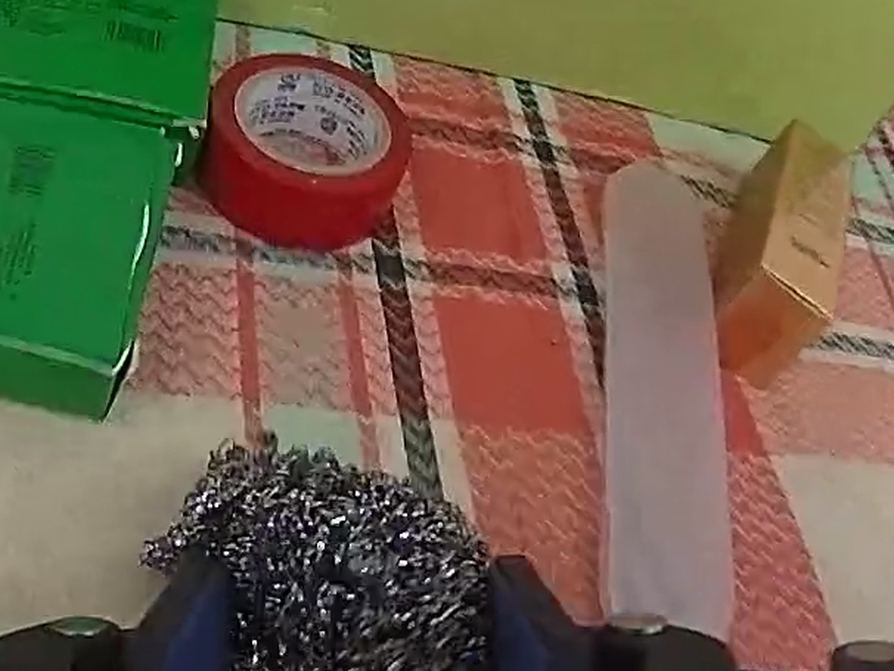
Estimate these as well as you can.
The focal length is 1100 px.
In the picture, is moving to the frosted tube from the centre a move towards or away from the left edge?
A) away from B) towards
-> A)
If you removed whichever of the frosted tube or the red tape roll is further right in the image, which would remain?
A) the red tape roll B) the frosted tube
-> A)
Could the gripper sweep through the whole right half of the photo and hit the red tape roll?
A) no B) yes
-> A)
In a camera frame with z pointing forward, is the z-offset from the steel wool scourer to the frosted tube positive or negative?
A) positive B) negative
-> A)
Discarding the one that sits lower in the picture, which of the red tape roll or the steel wool scourer is kept?
A) the steel wool scourer B) the red tape roll
-> B)
Would the lens need a longer focus distance for the steel wool scourer than for the red tape roll?
A) no B) yes
-> A)
